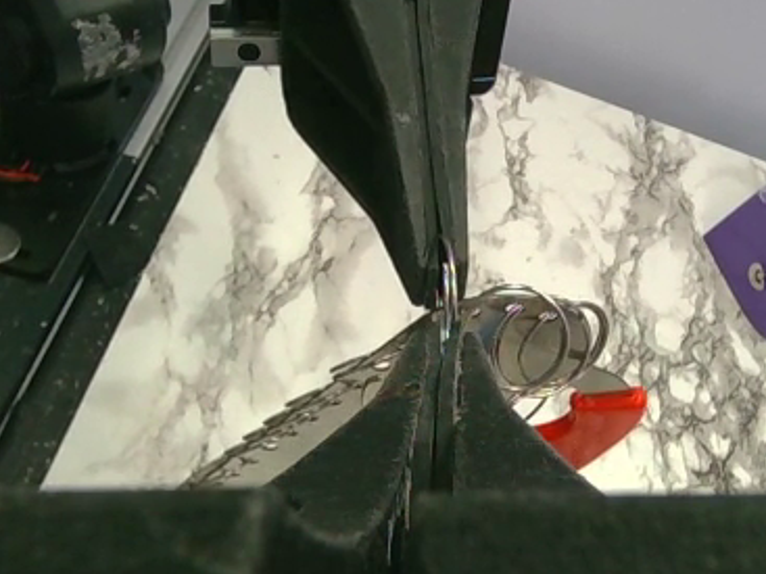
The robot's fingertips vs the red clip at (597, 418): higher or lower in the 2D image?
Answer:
Higher.
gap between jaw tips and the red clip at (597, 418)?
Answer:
7.8 centimeters.
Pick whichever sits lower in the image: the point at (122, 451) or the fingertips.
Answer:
The point at (122, 451).
